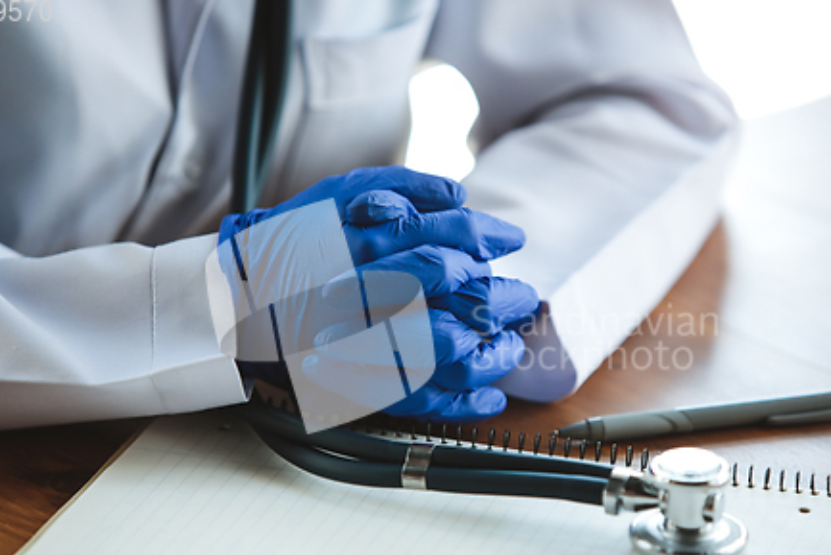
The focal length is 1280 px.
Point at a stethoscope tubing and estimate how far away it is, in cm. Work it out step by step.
Position in the image: (440, 469)
Endpoints: (252, 427), (601, 488)
Apparent span = √((601 - 252)² + (488 - 427)²) = 354 px
Real span ≈ 13.6 cm
Depth = focal length × real span / apparent span = 1280 × 13.6 / 354 = 49.2 cm
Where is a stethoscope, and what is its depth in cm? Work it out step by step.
Position in the image: (511, 473)
Endpoints: (246, 419), (741, 523)
Apparent span = √((741 - 246)² + (523 - 419)²) = 506 px
Real span ≈ 18.8 cm
Depth = focal length × real span / apparent span = 1280 × 18.8 / 506 = 47.6 cm
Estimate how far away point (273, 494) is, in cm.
49.9
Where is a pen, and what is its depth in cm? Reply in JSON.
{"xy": [726, 415], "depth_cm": 54.3}
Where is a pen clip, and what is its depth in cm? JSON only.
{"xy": [816, 415], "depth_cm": 54.8}
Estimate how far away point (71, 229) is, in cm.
66.5
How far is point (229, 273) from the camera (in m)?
0.555
